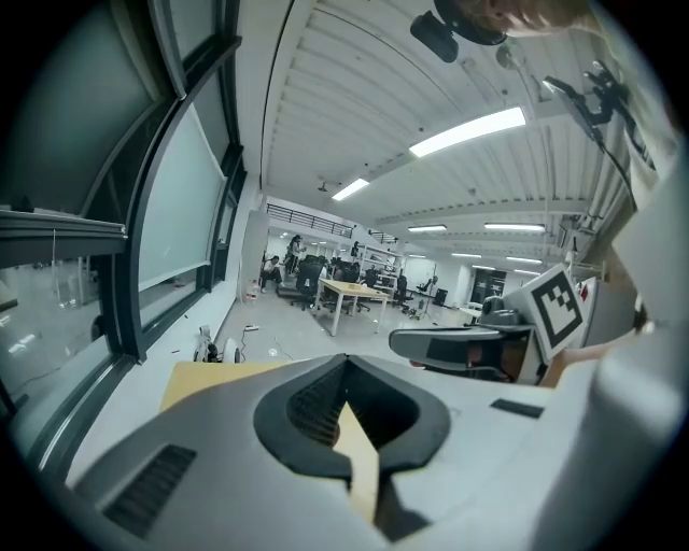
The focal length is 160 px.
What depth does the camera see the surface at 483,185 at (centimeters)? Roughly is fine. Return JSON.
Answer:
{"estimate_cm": 202}
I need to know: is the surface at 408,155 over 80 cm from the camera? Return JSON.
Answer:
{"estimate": true}
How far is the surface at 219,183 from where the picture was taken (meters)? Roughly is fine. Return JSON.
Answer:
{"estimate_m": 1.67}
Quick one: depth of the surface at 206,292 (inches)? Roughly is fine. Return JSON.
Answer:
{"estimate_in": 76}
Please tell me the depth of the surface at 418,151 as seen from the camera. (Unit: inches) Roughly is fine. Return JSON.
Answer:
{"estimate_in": 57}
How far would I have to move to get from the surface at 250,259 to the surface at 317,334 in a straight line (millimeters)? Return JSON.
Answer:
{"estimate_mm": 1948}
